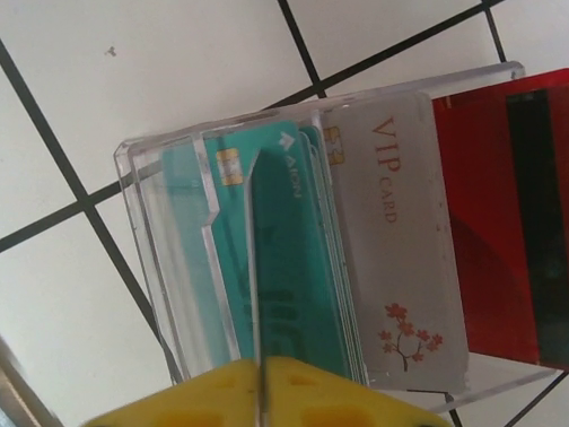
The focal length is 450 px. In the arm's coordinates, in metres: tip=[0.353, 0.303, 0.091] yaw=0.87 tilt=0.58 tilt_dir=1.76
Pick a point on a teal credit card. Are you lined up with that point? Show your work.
Teal credit card: pixel (301, 325)
Going straight down, the gripper lands at: (196, 322)
Error right in the image ~ 0.024 m
Error up in the image ~ 0.002 m
Image right, in the arm's axes = (cos(yaw), sin(yaw)) = (cos(0.87), sin(0.87)) = (0.645, 0.764)
Image up, in the arm's axes = (-sin(yaw), cos(yaw)) = (-0.764, 0.645)
Move = error right * image right + error up * image up = 0.024 * (0.645, 0.764) + 0.002 * (-0.764, 0.645) = (0.014, 0.020) m
Target = tip + move = (0.353, 0.303) + (0.014, 0.020) = (0.367, 0.323) m
Distance to move = sqrt(0.014**2 + 0.020**2) = 0.024 m
Lined up (within 0.02 m)? 0.024 >= 0.02, so no
